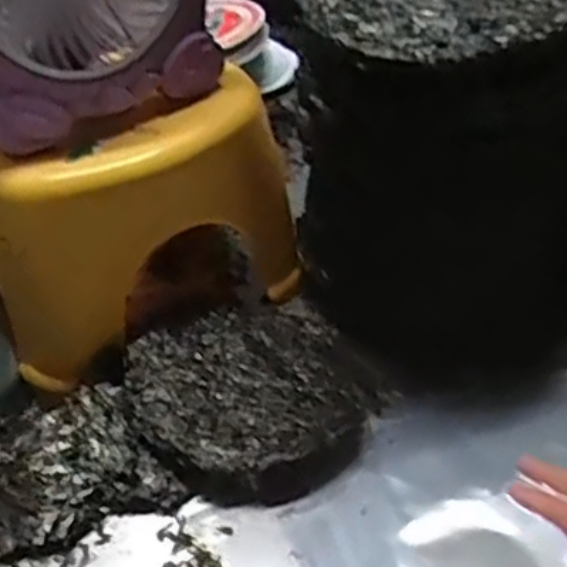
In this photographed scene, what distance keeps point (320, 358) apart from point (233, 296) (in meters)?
0.163

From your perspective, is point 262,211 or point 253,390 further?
point 262,211

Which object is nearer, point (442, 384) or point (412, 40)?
point (412, 40)

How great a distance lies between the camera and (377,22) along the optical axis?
607 millimetres

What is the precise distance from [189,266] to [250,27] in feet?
1.860

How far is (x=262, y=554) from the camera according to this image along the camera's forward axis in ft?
1.843

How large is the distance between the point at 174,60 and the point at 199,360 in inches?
10.15

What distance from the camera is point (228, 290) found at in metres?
0.848

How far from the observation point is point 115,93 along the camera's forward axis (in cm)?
69.0

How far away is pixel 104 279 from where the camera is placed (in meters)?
0.718

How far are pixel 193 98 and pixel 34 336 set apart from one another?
0.831 ft

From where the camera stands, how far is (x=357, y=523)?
58.6 cm

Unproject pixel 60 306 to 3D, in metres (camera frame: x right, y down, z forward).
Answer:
(-0.199, 0.020, 0.711)

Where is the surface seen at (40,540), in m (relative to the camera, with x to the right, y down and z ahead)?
(-0.178, 0.188, 0.565)

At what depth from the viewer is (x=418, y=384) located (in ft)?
2.411

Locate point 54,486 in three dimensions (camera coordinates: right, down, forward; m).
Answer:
(-0.172, 0.153, 0.587)

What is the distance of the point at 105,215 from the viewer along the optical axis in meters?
0.687

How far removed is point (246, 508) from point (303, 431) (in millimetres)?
76

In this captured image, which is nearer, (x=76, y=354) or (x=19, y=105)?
(x=19, y=105)

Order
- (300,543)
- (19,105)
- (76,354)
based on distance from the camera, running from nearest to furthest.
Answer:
(300,543) < (19,105) < (76,354)

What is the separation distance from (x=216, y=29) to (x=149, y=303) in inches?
22.61

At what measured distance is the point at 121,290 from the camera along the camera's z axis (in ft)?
2.398

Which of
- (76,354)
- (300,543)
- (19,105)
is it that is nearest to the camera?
(300,543)
